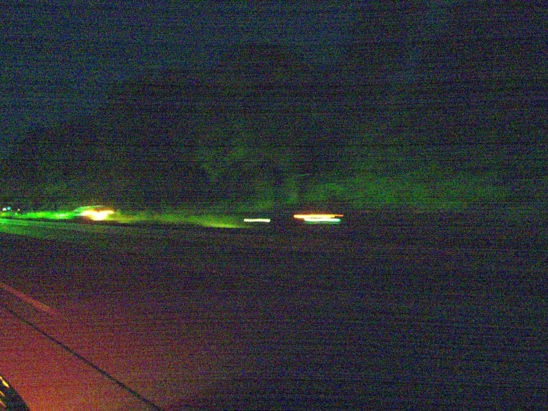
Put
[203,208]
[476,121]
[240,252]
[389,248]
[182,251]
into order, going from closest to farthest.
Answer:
[389,248] < [240,252] < [182,251] < [476,121] < [203,208]

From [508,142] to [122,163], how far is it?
38.8m

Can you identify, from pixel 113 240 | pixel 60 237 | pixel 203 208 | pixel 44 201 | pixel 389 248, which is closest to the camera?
pixel 389 248

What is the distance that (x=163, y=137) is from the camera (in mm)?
45243

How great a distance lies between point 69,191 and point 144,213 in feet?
69.4

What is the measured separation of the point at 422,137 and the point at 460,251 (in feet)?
69.1

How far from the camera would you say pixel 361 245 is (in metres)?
6.54

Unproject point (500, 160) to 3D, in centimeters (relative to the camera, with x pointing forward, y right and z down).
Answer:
(2439, 1573, -303)

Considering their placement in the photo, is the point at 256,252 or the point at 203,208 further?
the point at 203,208

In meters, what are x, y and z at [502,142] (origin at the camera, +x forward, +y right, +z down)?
(23.58, 15.36, -4.14)

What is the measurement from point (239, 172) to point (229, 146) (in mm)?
7699

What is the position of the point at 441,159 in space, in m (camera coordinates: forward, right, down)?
(24.47, 11.80, -3.15)

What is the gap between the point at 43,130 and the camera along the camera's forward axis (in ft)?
232

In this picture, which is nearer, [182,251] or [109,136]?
[182,251]

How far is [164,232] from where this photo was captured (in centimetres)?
1053

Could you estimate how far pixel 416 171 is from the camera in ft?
91.3

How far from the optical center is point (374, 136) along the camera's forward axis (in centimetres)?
2430

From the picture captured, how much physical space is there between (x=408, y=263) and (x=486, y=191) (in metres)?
18.5

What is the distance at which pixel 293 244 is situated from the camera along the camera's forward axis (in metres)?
7.59

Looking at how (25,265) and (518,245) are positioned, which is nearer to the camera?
(518,245)

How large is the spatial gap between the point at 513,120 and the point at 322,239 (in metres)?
24.1

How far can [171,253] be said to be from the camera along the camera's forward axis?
992 cm

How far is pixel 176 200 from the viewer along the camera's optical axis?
1768 inches
